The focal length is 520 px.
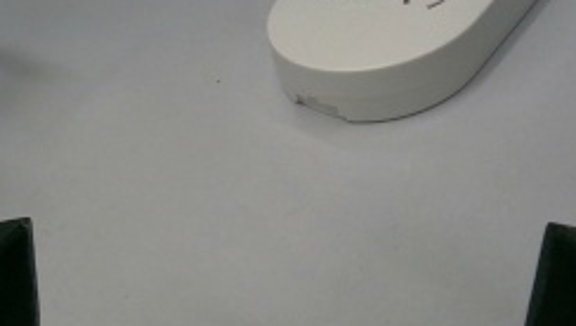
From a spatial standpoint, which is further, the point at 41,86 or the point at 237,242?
the point at 41,86

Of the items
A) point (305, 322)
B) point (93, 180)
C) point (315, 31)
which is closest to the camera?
point (305, 322)

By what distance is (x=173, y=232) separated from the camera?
0.221 metres

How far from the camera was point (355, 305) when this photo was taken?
0.586 ft

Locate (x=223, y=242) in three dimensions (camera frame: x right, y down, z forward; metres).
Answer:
(-0.027, 0.033, 0.211)

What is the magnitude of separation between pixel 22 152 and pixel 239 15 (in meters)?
0.158

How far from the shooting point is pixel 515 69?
0.234 metres

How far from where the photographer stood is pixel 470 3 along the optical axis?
22.4cm

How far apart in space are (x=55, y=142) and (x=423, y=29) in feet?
0.683

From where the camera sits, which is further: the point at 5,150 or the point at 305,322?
the point at 5,150

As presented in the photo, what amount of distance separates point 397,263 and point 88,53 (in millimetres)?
267

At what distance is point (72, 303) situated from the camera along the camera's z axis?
209 mm

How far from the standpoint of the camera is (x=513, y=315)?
164 millimetres

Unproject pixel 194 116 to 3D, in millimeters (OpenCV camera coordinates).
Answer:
(-50, -24, 271)

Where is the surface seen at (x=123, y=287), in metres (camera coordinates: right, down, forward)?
(-0.069, 0.052, 0.208)

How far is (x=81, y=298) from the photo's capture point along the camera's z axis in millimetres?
209

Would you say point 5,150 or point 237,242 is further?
point 5,150

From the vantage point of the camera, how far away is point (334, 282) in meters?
0.187

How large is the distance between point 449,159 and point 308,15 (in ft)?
0.311

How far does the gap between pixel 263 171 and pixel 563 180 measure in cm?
11.5

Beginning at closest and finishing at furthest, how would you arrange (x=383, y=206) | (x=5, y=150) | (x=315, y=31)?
1. (x=383, y=206)
2. (x=315, y=31)
3. (x=5, y=150)

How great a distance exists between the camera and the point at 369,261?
0.189 metres

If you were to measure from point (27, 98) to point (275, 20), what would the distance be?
0.189 m
